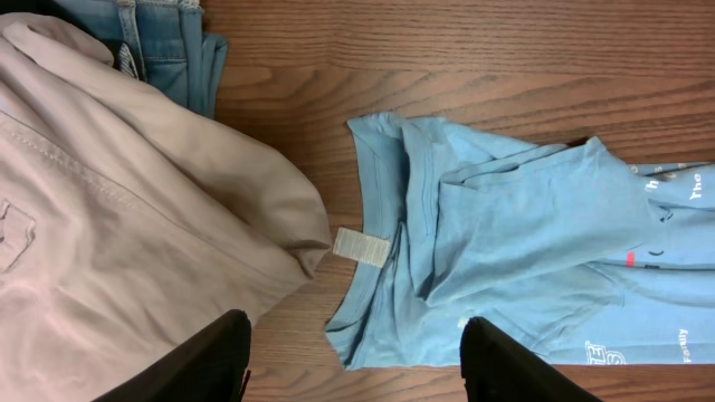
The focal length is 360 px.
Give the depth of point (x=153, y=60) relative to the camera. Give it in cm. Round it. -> Around 25 centimeters
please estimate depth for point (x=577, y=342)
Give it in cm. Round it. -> Around 34 centimeters
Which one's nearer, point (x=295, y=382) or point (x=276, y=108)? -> Point (x=276, y=108)
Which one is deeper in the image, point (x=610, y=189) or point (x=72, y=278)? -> Point (x=610, y=189)
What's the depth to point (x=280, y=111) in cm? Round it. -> Around 31 centimeters
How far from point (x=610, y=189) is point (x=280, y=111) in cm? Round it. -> Around 29 centimeters
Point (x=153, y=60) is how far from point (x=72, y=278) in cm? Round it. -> Around 15 centimeters
